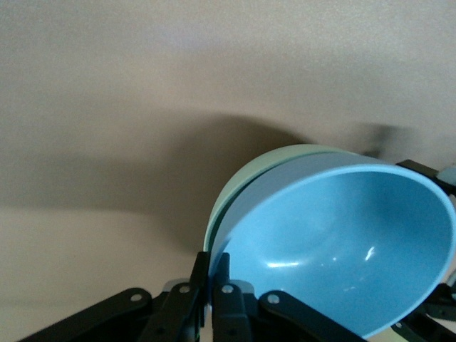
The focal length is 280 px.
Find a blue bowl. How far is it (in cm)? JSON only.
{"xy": [347, 231], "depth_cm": 19.1}
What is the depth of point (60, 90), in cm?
16.8
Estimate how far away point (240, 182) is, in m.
0.154
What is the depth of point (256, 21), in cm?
16.2
